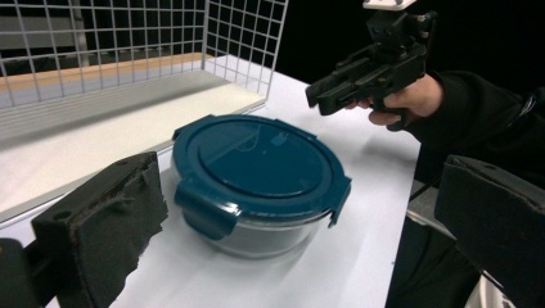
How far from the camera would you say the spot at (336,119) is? 52.2cm
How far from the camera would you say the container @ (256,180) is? 20.9cm
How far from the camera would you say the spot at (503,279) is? 6.7cm
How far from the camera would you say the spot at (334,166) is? 25.0cm
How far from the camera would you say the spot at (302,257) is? 24.2cm
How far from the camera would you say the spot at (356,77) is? 33.6cm
